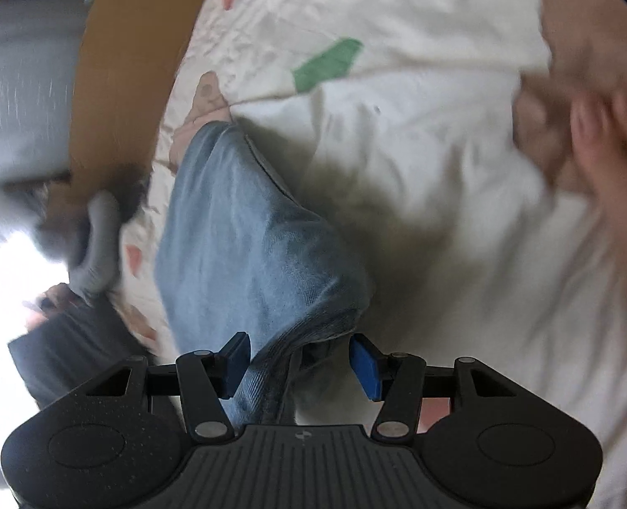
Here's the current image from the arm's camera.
Input: Find the distance between the spot at column 527, row 117 and the camera.
(A) 18.8 cm (B) 6.8 cm (C) 11.3 cm (D) 4.1 cm
Output: (C) 11.3 cm
Input: whats closer to the camera the spot at column 47, row 230 or the spot at column 538, row 255
(A) the spot at column 538, row 255 (B) the spot at column 47, row 230
Output: (A) the spot at column 538, row 255
Input: Is the spot at column 512, row 345 more in the foreground than the spot at column 173, row 223?
(A) No (B) Yes
Output: (B) Yes
